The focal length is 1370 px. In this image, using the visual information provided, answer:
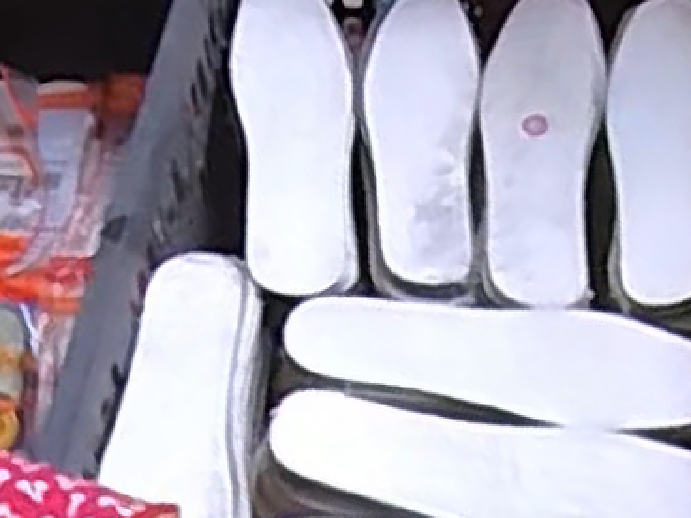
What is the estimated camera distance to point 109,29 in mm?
1056

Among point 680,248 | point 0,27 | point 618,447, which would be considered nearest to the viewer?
point 618,447

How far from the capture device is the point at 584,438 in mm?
680

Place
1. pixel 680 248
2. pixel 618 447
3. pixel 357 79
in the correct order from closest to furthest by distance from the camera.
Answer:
pixel 618 447 < pixel 680 248 < pixel 357 79

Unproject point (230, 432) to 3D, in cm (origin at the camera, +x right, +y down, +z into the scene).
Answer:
(-5.8, 8.8, 69.2)

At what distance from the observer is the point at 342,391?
0.712 meters

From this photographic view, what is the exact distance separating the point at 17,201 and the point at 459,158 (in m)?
0.370

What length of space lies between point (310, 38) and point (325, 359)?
229 mm

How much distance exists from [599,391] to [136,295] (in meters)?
0.248

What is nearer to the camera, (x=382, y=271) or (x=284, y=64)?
(x=382, y=271)

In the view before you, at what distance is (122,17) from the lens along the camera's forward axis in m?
1.048

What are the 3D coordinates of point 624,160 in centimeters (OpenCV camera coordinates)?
(16.5, -5.8, 80.4)

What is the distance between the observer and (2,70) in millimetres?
1066

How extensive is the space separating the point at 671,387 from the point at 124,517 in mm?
441

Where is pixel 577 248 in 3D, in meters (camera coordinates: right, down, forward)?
(0.131, -0.006, 0.768)

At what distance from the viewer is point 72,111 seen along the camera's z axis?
1.058 meters

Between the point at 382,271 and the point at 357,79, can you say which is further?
the point at 357,79

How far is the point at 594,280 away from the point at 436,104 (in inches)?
5.88

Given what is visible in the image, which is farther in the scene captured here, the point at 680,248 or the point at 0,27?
the point at 0,27

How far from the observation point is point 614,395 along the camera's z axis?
697 mm

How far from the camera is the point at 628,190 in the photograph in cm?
79.0

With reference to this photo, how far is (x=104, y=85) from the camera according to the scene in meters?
1.062

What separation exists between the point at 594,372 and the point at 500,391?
0.050 meters
